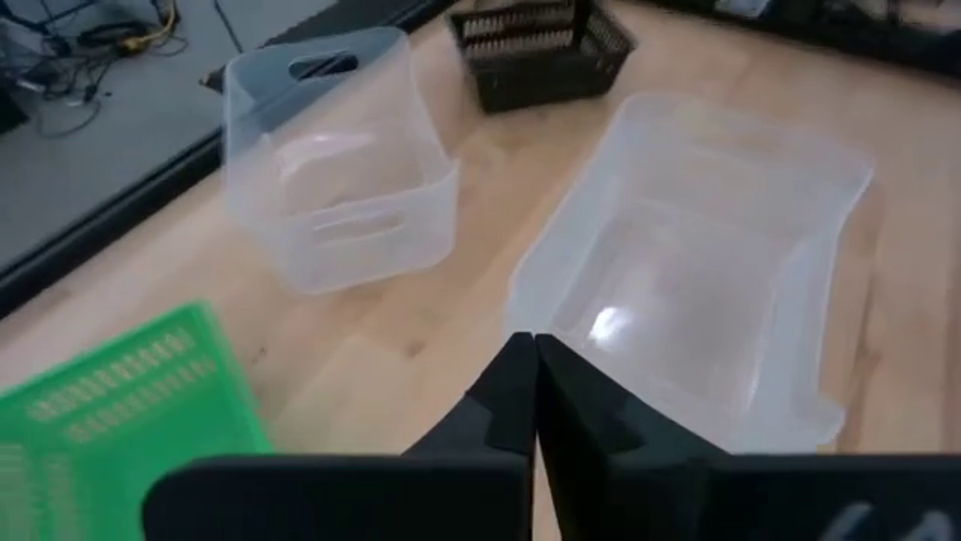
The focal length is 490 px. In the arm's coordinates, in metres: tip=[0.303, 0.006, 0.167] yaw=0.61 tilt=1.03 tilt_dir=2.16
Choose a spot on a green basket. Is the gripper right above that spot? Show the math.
Green basket: at (141, 408)
Going straight down, the gripper lands at: (493, 532)
Error right in the image ≈ -0.203 m
Error up in the image ≈ 0.062 m
Image right, in the arm's axes = (cos(yaw), sin(yaw)) = (cos(0.61), sin(0.61)) = (0.820, 0.573)
Image up, in the arm's axes = (-sin(yaw), cos(yaw)) = (-0.573, 0.820)
Move = error right × image right + error up × image up = -0.203 × (0.820, 0.573) + 0.062 × (-0.573, 0.820) = (-0.202, -0.065) m
New position = tip + move = (0.303, 0.006) + (-0.202, -0.065) = (0.101, -0.059) m
Distance to move = √((-0.202)² + (-0.065)²) = 0.212 m
Lined up (within 0.02 m)? 0.212 ≥ 0.02, so no
